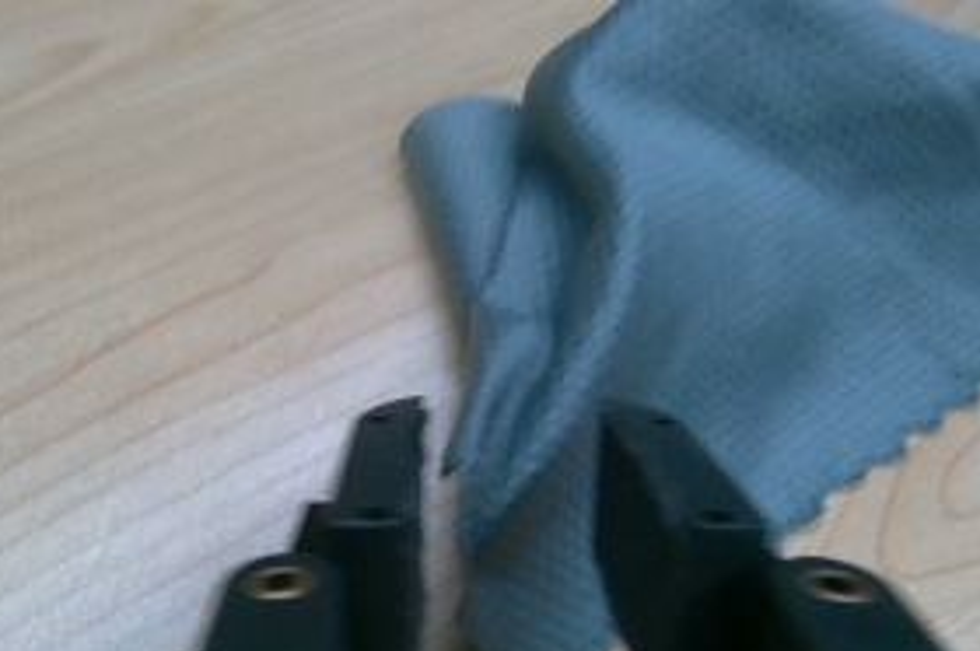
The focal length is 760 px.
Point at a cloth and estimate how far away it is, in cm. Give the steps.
Pixel: (761, 222)
Edge pixels: (548, 57), (865, 471)
Apparent size = √((865 − 548)² + (471 − 57)²) = 521 px
Physical size ≈ 11.3 cm
Distance = focal length × physical size / apparent size = 760 × 11.3 / 521 = 16.5 cm
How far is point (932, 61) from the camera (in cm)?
17.2
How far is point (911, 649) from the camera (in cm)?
6.1
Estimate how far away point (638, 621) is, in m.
0.084
